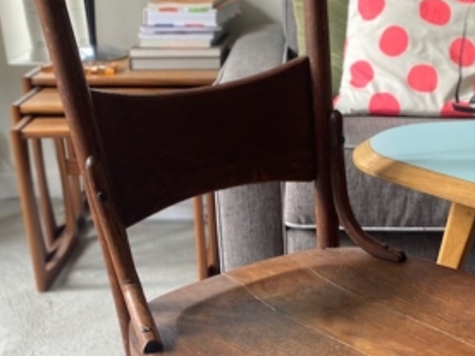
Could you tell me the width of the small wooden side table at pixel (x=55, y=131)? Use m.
0.45m, roughly.
